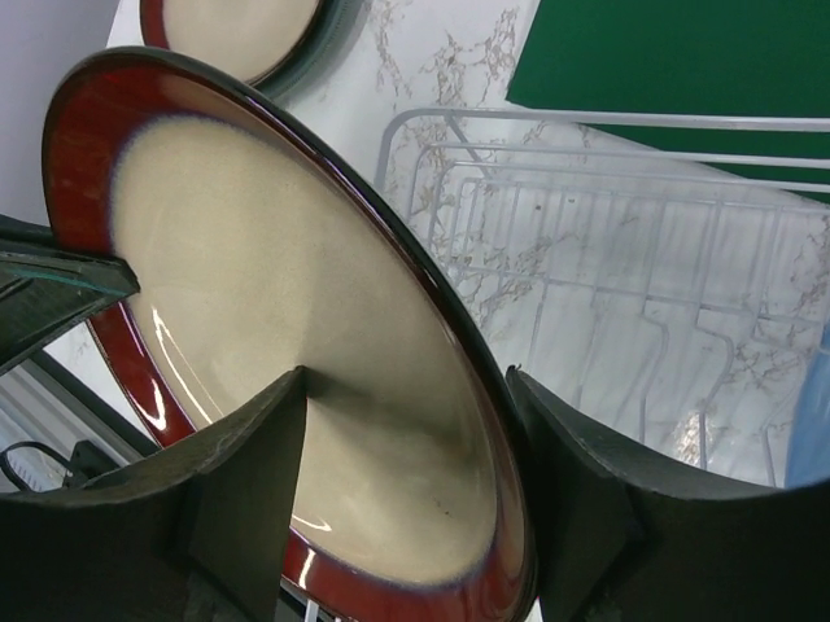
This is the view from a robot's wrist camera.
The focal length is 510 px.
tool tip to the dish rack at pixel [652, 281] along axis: 14.7 cm
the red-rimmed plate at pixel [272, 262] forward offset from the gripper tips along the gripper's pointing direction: 2.9 cm
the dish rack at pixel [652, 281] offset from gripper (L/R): 16.0 cm right
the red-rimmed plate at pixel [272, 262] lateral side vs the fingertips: left
